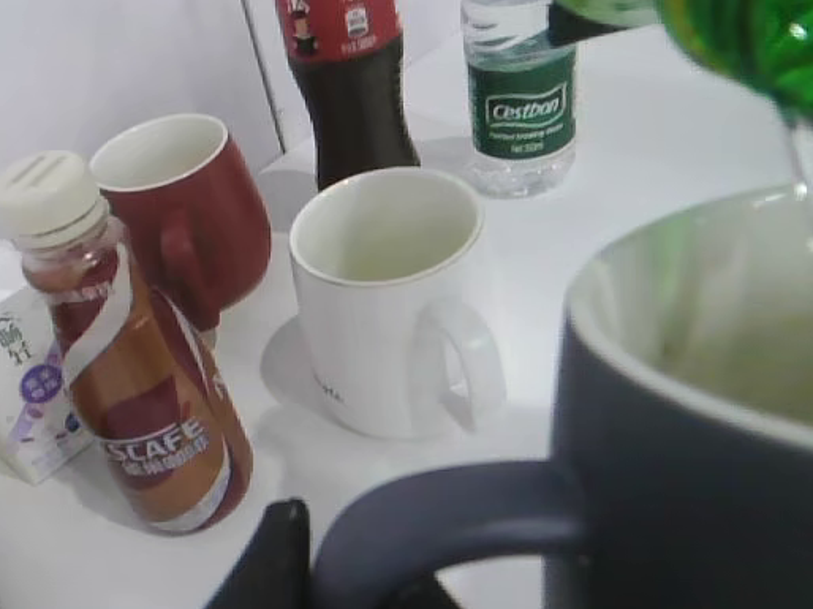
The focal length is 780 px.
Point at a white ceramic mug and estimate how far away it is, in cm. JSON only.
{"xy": [396, 301], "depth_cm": 29.2}
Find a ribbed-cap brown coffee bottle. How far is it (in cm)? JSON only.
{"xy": [136, 378], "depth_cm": 27.7}
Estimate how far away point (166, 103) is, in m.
0.485
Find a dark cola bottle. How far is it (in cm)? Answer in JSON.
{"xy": [350, 87], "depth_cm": 40.1}
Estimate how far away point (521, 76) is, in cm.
41.3
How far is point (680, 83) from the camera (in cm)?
51.2
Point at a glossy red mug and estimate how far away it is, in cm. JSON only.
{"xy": [193, 204], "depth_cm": 39.9}
